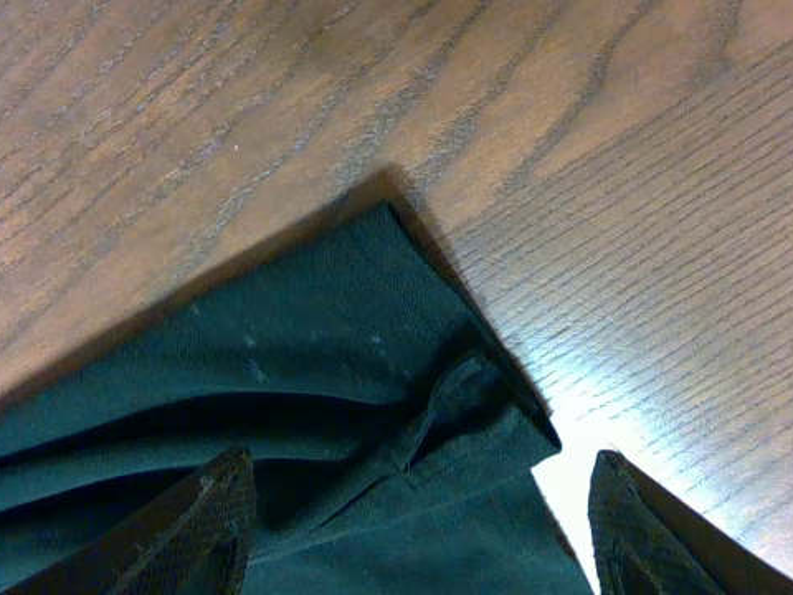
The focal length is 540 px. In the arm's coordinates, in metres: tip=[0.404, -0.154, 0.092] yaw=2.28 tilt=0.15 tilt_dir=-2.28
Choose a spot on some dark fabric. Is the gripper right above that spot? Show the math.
Dark fabric: pixel (331, 366)
Spot straight below the gripper: (430, 317)
Error right in the picture ~ -0.037 m
Error up in the picture ~ -0.021 m
Picture right, in the arm's axes = (cos(yaw), sin(yaw)) = (cos(2.28), sin(2.28)) = (-0.651, 0.759)
Picture up, in the arm's axes = (-sin(yaw), cos(yaw)) = (-0.759, -0.651)
Move = error right * picture right + error up * picture up = -0.037 * (-0.651, 0.759) + (-0.021) * (-0.759, -0.651) = (0.040, -0.014) m
New position = tip + move = (0.404, -0.154) + (0.040, -0.014) = (0.444, -0.168) m
Length of the move = sqrt(0.040**2 + (-0.014)**2) = 0.042 m
Lined up (within 0.02 m)? 0.042 >= 0.02, so no
